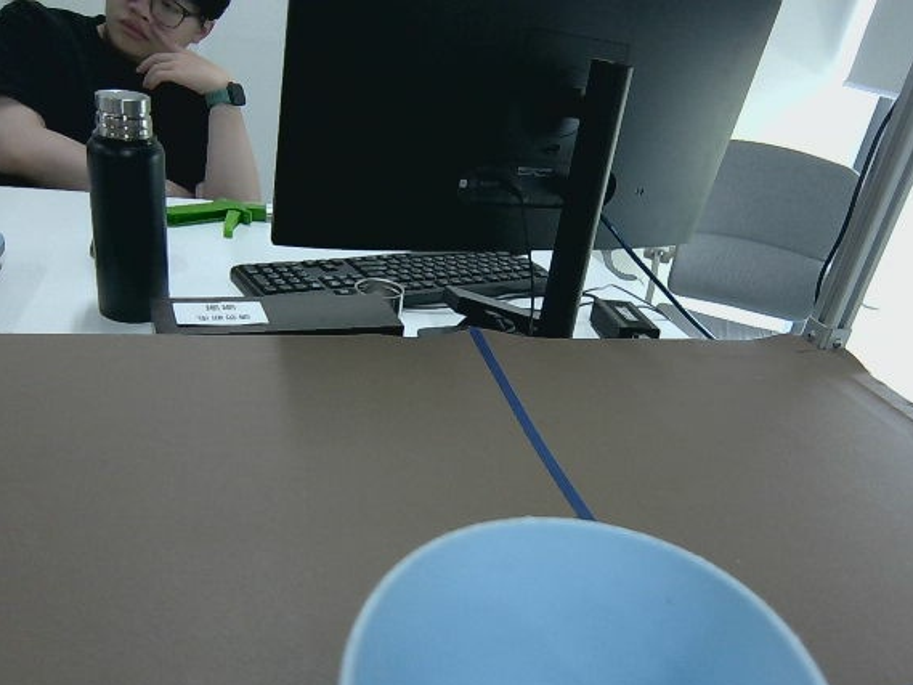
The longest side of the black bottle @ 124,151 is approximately 22.5 cm.
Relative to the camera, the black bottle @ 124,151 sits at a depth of 69.6 cm.
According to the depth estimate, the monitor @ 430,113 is 65.9 cm from the camera.
